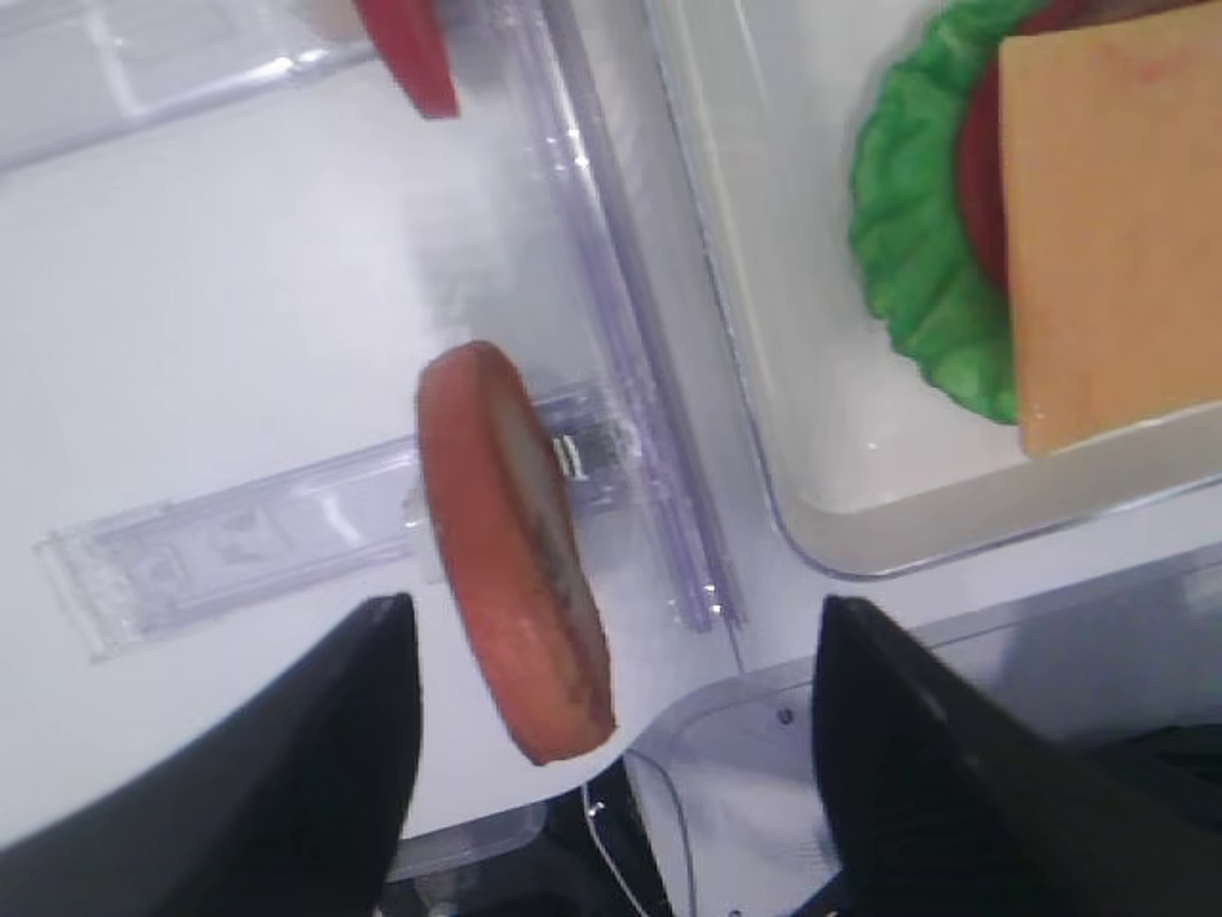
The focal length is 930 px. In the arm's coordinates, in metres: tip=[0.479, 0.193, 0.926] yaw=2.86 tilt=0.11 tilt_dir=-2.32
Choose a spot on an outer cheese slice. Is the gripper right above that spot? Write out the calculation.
Outer cheese slice: at (1110, 106)
Where the gripper would land: (585, 375)
Error right in the image ~ 0.109 m
Error up in the image ~ 0.068 m
Image right, in the arm's axes = (cos(yaw), sin(yaw)) = (cos(2.86), sin(2.86)) = (-0.961, 0.278)
Image up, in the arm's axes = (-sin(yaw), cos(yaw)) = (-0.278, -0.961)
Move = error right * image right + error up * image up = 0.109 * (-0.961, 0.278) + 0.068 * (-0.278, -0.961) = (-0.124, -0.035) m
Goal = tip + move = (0.479, 0.193) + (-0.124, -0.035) = (0.355, 0.158) m
Length of the move = sqrt((-0.124)**2 + (-0.035)**2) = 0.129 m
Lined up (within 0.02 m)? 0.129 >= 0.02, so no
